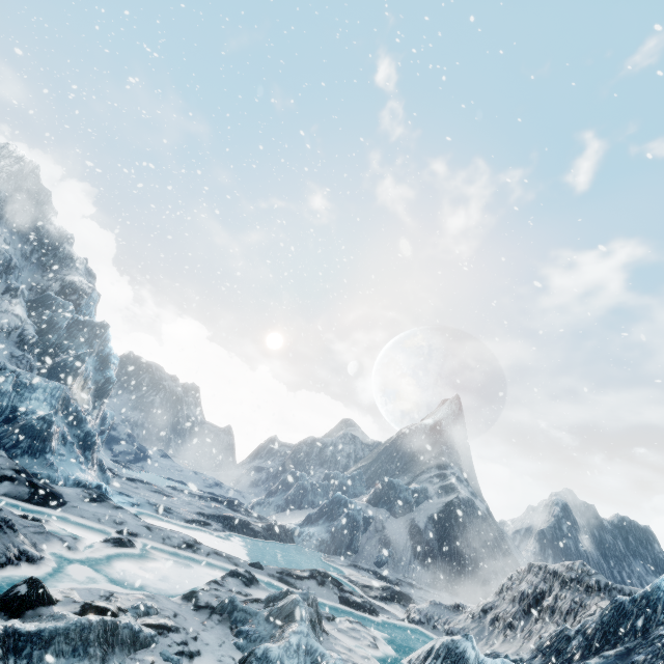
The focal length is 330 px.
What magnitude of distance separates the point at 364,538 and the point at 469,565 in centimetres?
1123

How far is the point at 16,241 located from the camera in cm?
3819

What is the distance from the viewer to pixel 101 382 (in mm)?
39250

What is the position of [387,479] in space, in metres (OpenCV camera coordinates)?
(7.67, 20.43, 45.88)

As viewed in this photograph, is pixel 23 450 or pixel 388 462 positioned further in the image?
pixel 388 462

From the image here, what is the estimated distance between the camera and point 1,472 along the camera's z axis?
1423 cm

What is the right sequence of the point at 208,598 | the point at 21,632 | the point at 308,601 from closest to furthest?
the point at 21,632 < the point at 208,598 < the point at 308,601

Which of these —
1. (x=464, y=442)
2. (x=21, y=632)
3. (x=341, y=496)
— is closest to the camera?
(x=21, y=632)

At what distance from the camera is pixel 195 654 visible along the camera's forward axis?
6992 mm

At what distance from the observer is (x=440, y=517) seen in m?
40.7

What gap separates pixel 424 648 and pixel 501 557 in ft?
111

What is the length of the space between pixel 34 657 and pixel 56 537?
7.53 metres

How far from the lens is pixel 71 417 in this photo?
2345 centimetres

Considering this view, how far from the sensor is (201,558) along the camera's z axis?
15.1 m

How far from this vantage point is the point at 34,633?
17.3 ft

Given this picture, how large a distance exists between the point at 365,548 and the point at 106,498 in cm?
2862

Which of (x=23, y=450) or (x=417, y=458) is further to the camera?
(x=417, y=458)

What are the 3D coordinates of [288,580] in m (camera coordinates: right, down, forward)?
(-2.06, 11.90, 15.90)

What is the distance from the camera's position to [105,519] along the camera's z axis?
14.8 metres

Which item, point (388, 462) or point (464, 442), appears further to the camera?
point (464, 442)

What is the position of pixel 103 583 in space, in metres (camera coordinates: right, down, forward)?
(-6.28, 6.91, 9.12)

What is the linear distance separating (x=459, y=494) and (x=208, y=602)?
45.0 m

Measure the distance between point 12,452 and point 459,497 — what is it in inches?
1733
